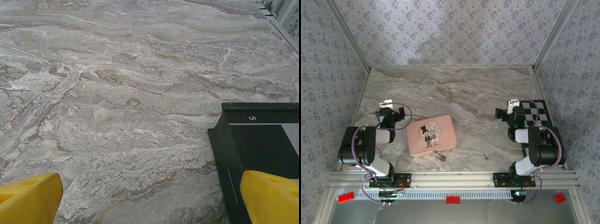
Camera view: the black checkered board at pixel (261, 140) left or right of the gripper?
right
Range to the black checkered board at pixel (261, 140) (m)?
0.129
